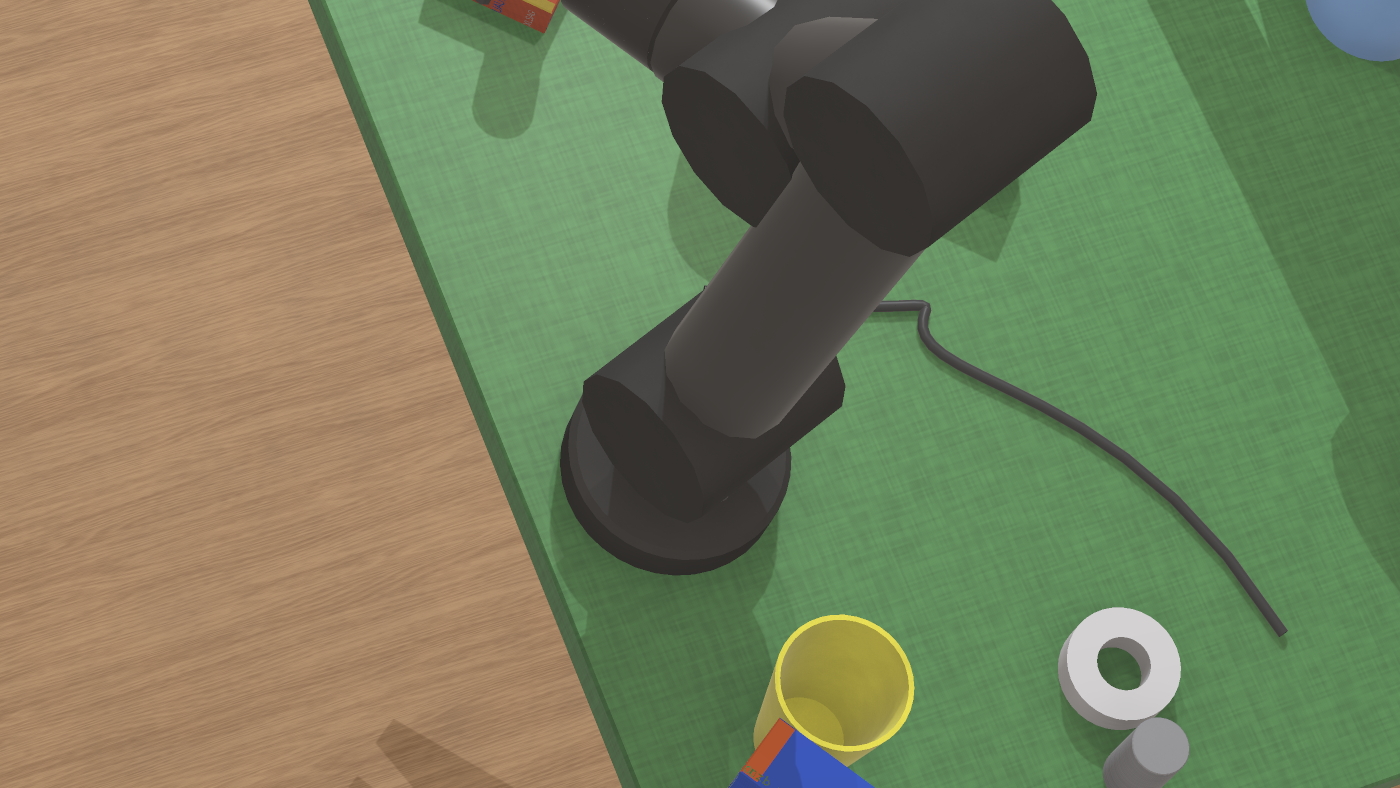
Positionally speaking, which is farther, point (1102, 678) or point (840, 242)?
point (1102, 678)

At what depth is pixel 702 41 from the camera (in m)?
2.238

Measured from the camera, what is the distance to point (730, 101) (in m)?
2.204

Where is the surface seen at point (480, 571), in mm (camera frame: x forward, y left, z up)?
(3513, 170, -138)

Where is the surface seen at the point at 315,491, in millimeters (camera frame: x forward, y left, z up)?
(3509, 298, -75)

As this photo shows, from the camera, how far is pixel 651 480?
2.481 m

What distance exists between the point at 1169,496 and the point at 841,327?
1.424 feet

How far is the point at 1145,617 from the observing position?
2.604m

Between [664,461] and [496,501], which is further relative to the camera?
[496,501]

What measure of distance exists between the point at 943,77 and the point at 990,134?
0.111 ft

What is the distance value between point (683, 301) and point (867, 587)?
0.200 m

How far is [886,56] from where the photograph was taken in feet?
6.721

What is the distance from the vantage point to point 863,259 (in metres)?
2.181

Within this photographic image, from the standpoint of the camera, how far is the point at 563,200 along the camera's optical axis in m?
2.646

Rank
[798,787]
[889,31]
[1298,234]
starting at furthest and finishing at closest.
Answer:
[1298,234], [798,787], [889,31]

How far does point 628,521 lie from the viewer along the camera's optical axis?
2.543 metres

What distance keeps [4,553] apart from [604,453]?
3.306ft
